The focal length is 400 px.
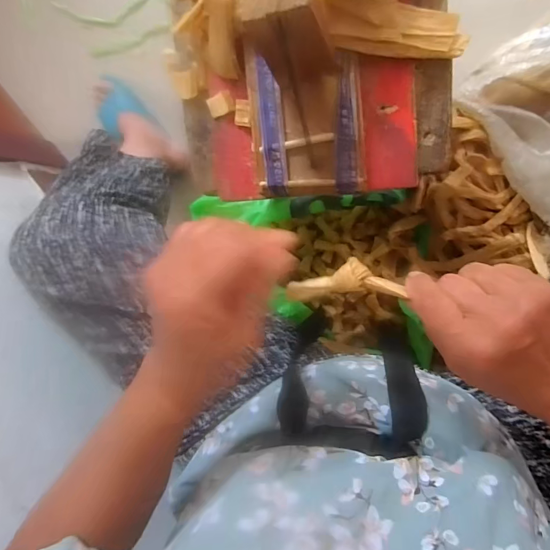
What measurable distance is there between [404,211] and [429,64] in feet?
0.95

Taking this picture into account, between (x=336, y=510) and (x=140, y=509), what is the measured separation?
172 mm

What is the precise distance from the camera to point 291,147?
30.9 centimetres

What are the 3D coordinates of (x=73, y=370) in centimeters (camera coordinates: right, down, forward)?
(-25.0, 12.2, 55.7)

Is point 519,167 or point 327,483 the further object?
point 519,167

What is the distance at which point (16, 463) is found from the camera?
458mm

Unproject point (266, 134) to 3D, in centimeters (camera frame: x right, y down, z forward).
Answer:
(-0.3, -11.0, 31.3)

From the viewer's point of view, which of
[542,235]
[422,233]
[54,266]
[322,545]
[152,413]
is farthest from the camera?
[422,233]

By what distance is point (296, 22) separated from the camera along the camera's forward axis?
0.786ft

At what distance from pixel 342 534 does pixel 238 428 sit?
174mm

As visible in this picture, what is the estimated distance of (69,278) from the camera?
0.41 m

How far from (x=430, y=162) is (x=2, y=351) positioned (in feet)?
1.75

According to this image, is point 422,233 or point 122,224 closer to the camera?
point 122,224

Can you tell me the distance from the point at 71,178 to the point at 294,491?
43.9 cm

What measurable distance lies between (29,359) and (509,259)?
64.1 centimetres

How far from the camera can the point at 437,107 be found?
298mm

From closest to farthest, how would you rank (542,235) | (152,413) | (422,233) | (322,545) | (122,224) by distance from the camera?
(322,545)
(152,413)
(122,224)
(542,235)
(422,233)

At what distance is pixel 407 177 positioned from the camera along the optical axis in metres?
0.31

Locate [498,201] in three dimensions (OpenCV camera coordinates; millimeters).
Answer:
(310, -102, 503)

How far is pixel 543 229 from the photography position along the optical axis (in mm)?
510

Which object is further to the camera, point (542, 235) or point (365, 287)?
point (542, 235)

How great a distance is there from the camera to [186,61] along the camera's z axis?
14.13 inches

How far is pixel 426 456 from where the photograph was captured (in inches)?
11.36
